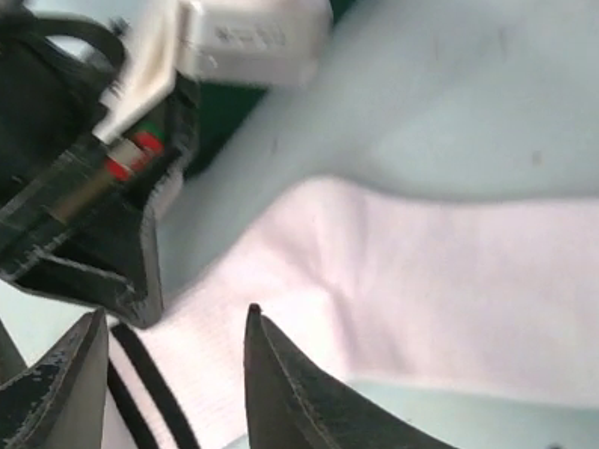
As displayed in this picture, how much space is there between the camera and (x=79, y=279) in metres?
0.263

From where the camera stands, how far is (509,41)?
1.047ft

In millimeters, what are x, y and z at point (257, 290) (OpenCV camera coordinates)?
(-20, 30, 300)

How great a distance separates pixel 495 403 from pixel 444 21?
176mm

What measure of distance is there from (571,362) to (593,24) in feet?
0.487

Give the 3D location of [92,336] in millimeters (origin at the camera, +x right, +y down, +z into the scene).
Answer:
(-40, 22, 121)

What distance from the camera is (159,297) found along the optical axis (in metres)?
0.284

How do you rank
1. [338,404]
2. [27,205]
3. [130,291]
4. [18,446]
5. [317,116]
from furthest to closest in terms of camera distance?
[317,116], [130,291], [27,205], [338,404], [18,446]

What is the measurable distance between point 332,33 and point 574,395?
0.196 metres

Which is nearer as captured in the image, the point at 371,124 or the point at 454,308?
the point at 454,308

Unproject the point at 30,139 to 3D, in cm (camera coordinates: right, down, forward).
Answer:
(-8.7, -2.8, 20.1)

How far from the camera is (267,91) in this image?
322mm

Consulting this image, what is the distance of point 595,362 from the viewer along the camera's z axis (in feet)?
0.899

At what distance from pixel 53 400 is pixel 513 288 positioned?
0.232 m

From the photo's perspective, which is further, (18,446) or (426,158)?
(426,158)

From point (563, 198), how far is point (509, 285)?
0.144 feet

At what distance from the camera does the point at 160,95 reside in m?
0.190

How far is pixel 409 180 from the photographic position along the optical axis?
309 mm

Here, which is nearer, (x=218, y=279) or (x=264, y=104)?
(x=218, y=279)

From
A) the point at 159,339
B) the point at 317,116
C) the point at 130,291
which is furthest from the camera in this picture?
the point at 317,116

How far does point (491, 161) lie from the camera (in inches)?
11.99

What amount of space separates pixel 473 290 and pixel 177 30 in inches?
6.85

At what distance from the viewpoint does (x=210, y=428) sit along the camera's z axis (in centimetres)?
28.4
